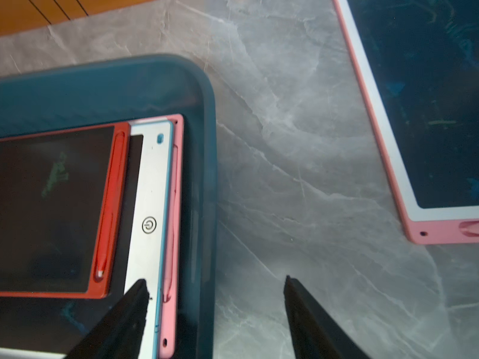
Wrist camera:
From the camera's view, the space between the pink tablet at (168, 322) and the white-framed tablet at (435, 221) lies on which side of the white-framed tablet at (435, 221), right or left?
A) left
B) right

A

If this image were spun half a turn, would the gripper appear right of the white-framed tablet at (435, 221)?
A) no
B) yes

B

